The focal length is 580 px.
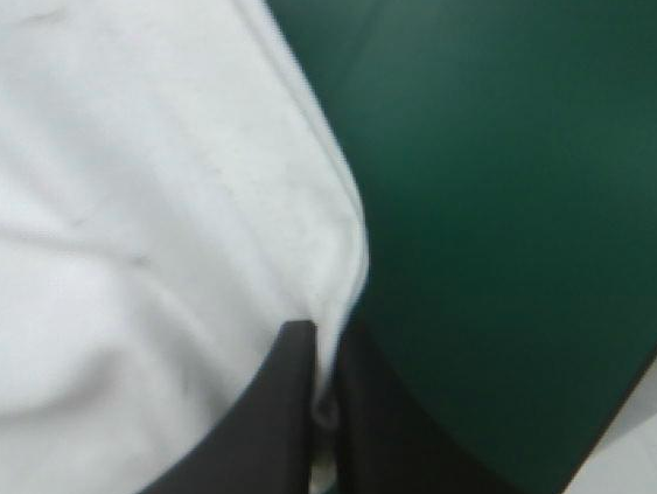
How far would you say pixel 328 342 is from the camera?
0.365 ft

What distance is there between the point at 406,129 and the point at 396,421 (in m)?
0.064

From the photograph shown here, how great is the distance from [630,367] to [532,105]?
0.225ft

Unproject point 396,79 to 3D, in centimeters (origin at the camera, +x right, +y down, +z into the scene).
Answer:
(1.4, -3.5, 11.9)

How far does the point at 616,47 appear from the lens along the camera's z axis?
0.120m

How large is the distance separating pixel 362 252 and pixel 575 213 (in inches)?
1.94

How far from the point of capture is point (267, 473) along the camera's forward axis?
0.069m

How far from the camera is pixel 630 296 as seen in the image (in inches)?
5.40

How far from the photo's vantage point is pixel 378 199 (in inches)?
5.00

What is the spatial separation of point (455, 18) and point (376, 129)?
0.090ft

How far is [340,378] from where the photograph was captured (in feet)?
0.321

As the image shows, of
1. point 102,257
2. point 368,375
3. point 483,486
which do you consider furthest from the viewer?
point 102,257

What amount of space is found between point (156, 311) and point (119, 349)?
1.2 cm

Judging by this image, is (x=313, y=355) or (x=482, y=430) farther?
(x=482, y=430)

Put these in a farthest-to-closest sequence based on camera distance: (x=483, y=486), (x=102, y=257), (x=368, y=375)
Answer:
(x=102, y=257) > (x=368, y=375) > (x=483, y=486)

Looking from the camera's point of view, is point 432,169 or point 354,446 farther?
point 432,169

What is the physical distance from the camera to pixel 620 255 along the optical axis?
135 millimetres

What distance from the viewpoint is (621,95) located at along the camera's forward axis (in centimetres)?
12.3

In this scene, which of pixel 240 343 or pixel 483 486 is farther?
pixel 240 343

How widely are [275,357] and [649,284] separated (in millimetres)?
92

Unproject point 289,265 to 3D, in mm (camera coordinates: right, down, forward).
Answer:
(-9, 4, 129)

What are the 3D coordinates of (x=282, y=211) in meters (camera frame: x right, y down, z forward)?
(-0.010, -0.008, 0.128)

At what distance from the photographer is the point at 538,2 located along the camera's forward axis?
0.116 m
